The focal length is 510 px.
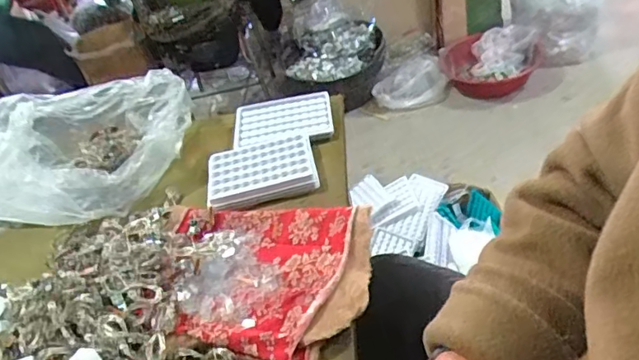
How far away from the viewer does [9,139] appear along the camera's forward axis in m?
0.53

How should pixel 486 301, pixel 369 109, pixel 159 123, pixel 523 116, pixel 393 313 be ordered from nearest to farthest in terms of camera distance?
pixel 486 301, pixel 393 313, pixel 159 123, pixel 523 116, pixel 369 109

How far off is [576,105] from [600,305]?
5.581ft

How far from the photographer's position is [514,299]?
10.72 inches

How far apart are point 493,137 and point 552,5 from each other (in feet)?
1.59

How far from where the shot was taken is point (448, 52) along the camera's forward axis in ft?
6.03

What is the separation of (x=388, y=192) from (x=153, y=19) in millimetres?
1073

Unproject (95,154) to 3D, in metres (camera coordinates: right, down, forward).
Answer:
(-0.285, -0.032, 0.650)

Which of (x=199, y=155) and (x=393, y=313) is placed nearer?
(x=393, y=313)

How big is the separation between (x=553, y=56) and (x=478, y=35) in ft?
0.91

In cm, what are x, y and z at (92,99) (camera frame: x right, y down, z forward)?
(-28.8, -10.2, 65.0)

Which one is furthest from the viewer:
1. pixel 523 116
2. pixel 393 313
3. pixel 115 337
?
pixel 523 116

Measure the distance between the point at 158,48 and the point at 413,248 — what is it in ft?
4.39

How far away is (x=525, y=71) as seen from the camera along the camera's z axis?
5.737 feet

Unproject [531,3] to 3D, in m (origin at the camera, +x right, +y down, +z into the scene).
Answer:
(0.719, -0.597, 1.732)

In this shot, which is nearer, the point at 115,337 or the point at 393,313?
the point at 115,337

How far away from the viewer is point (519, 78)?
1.75 m

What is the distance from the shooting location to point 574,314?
0.27m

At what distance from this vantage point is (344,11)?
1.89 m

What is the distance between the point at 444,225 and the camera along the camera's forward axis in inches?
40.72

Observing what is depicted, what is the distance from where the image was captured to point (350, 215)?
0.50m

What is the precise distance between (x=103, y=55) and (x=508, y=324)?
2403mm

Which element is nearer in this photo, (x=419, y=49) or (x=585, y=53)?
(x=585, y=53)
